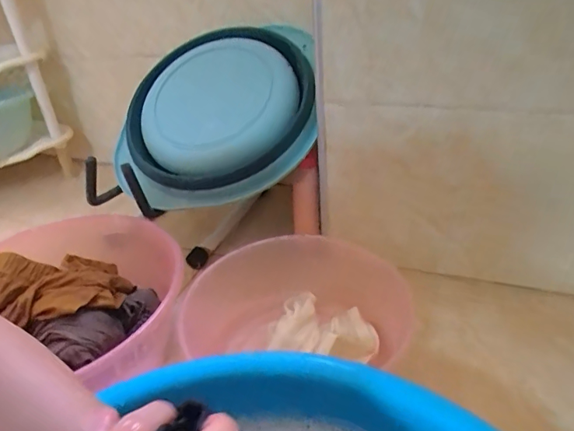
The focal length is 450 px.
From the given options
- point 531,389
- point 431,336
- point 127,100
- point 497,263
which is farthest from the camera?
point 127,100

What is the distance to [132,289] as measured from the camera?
71.5cm

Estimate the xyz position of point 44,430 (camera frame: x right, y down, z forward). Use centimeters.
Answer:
(-13.7, 12.1, 25.6)

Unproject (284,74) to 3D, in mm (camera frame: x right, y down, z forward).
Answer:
(-5, -241, 775)

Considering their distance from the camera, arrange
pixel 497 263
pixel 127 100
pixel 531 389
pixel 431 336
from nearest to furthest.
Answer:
pixel 531 389 < pixel 431 336 < pixel 497 263 < pixel 127 100

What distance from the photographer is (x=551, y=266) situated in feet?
2.255

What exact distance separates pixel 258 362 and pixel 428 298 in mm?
364

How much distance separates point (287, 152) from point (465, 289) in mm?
347

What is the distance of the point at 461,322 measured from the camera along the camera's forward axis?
652 millimetres

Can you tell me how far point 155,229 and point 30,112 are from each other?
619 mm

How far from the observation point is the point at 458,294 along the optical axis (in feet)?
2.251

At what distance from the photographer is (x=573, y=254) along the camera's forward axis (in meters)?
0.675

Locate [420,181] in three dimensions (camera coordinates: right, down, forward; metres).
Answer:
(0.197, -0.050, 0.673)

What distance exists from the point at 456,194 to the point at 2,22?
1080mm

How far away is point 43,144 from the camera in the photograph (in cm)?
108.4

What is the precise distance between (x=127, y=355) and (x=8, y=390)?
0.261 meters

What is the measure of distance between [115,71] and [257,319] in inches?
26.97

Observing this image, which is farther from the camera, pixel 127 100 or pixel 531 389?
pixel 127 100

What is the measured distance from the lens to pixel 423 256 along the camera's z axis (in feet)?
2.409

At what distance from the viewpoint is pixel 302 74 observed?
29.28 inches

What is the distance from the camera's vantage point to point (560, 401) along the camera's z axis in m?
0.547

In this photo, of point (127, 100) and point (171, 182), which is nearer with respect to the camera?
point (171, 182)

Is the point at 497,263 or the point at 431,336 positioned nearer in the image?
the point at 431,336
